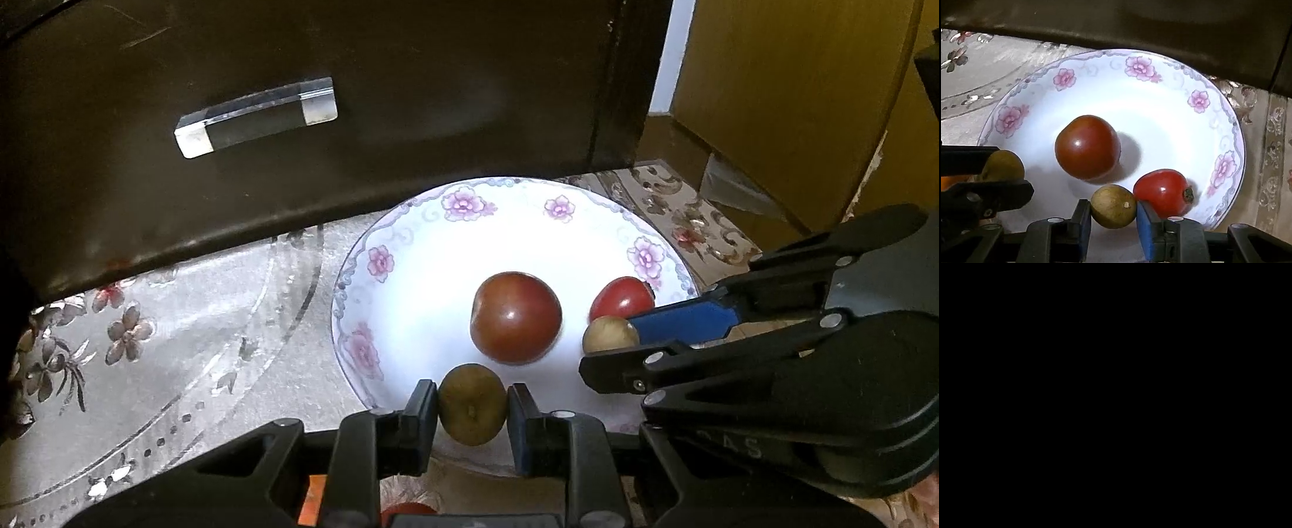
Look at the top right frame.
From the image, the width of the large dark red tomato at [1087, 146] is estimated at 4.1 cm.
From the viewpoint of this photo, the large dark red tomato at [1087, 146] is 17.8 cm away.
